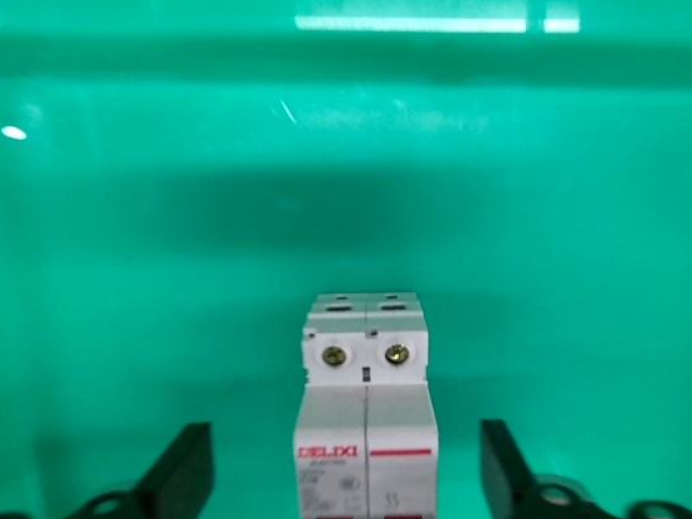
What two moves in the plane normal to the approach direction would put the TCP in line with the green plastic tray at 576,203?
Right: 8.0 cm, up: 7.7 cm
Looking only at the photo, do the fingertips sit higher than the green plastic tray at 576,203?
No
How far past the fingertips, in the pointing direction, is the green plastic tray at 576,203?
1.3 cm
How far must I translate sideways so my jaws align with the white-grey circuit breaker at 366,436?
Right: 0.8 cm
